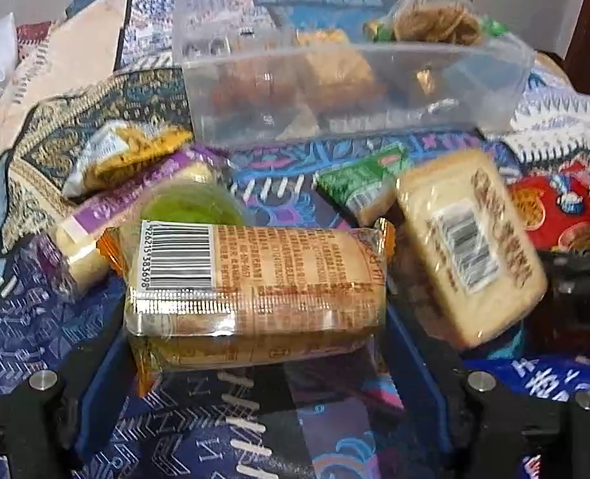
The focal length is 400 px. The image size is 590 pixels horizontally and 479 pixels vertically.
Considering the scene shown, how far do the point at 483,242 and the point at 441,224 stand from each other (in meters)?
0.020

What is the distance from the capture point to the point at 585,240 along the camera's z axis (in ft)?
0.548

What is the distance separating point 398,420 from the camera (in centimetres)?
13.9

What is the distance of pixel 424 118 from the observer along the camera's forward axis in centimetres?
26.3

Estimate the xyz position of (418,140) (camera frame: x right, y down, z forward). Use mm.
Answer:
(88, -68, 264)

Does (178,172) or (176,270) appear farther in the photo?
(178,172)

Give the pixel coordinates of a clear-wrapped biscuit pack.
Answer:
(256, 286)

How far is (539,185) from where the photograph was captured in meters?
0.198

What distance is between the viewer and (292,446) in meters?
0.130

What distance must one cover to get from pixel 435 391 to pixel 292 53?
186 mm

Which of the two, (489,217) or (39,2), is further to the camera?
(39,2)

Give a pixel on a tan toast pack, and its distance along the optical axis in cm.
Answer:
(469, 247), 14.2 cm

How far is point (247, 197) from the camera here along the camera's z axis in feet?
0.717

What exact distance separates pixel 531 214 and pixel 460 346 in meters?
0.097

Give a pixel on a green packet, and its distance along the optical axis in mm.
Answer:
[361,176], 211 mm

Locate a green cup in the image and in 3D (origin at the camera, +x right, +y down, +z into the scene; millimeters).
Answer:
(193, 202), at (-42, -15, 160)

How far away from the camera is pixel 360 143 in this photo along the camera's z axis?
25.4 cm

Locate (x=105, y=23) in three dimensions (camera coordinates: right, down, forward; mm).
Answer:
(-226, -258, 386)

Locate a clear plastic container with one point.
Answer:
(346, 73)

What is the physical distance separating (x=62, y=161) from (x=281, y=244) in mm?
220

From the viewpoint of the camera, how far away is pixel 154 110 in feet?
0.905

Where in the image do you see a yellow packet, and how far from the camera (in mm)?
[129, 150], 191 mm

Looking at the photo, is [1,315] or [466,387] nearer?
[466,387]
